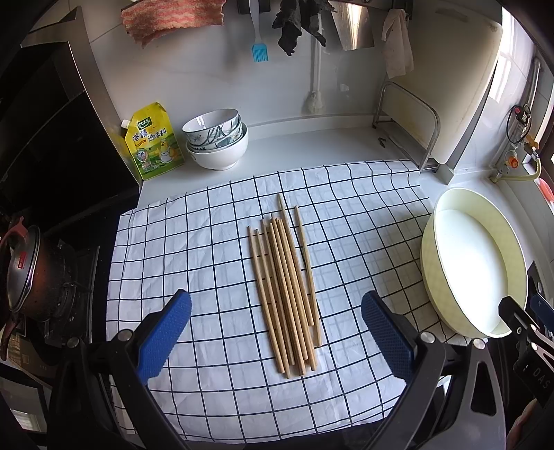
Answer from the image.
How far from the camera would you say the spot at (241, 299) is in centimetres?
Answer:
around 29.6 centimeters
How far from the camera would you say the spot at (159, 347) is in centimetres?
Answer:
around 7.0 centimeters
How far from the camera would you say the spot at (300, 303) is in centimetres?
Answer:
around 28.2 centimeters
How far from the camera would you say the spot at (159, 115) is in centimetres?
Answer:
around 37.8 centimeters
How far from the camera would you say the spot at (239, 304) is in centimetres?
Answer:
around 29.2 centimeters
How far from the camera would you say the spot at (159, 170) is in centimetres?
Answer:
around 45.9 centimeters
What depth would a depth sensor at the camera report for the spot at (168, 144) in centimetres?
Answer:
around 42.9 centimeters
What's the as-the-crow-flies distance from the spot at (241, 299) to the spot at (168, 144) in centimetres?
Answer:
around 39.4 centimeters
